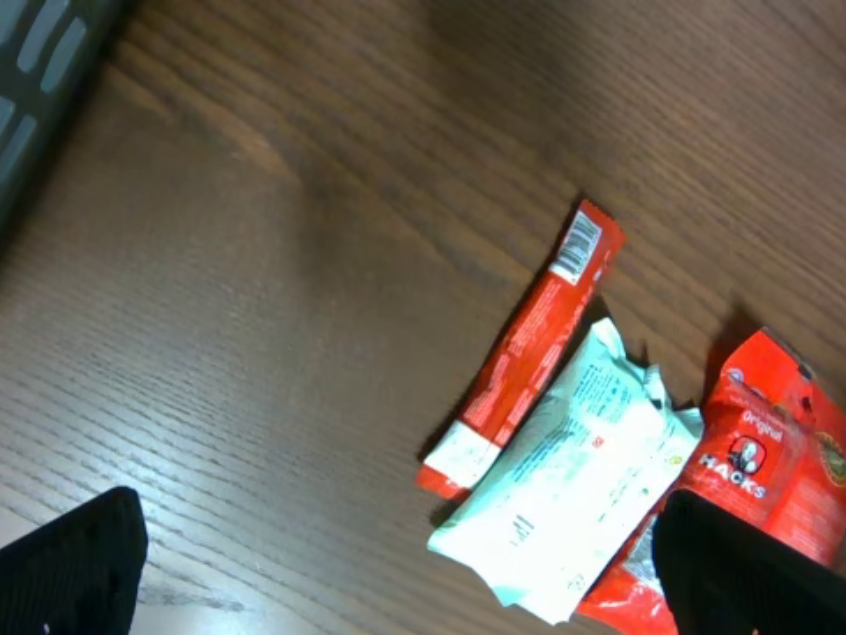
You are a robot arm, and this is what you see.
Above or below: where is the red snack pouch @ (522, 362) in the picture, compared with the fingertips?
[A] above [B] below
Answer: [A]
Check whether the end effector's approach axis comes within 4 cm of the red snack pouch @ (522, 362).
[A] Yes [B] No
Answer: [B]
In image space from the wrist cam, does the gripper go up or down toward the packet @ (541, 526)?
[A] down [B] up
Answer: [A]
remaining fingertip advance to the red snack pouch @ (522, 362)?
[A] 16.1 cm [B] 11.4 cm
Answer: [A]
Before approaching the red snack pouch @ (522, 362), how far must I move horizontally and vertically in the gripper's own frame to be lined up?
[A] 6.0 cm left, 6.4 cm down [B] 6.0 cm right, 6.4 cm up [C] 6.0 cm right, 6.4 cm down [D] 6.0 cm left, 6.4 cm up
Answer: [C]
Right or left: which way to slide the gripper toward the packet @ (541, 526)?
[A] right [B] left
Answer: [A]
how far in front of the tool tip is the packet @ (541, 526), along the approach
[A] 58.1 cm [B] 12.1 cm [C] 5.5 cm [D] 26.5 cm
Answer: [B]
